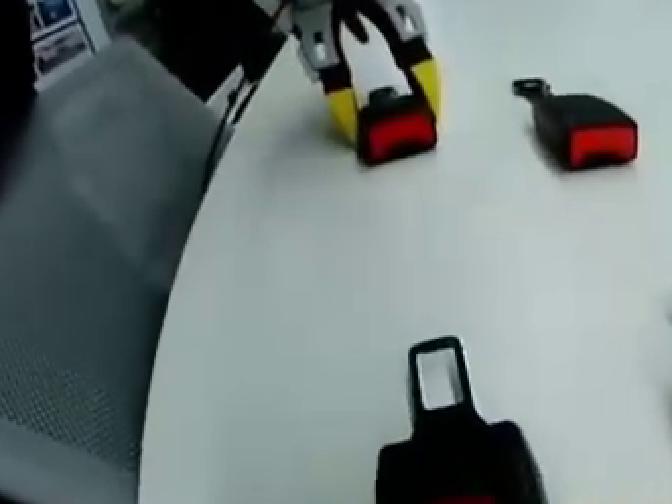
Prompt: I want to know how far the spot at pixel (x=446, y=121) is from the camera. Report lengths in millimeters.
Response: ~306 mm.

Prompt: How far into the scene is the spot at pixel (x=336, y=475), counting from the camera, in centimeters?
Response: ~13.8 cm.

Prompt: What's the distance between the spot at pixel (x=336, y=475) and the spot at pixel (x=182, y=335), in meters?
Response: ~0.134 m.

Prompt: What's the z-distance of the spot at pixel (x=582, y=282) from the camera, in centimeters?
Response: ~15.7 cm.

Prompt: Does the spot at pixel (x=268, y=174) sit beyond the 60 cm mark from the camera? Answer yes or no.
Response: No.

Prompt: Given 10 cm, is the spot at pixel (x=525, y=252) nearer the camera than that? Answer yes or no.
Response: No.

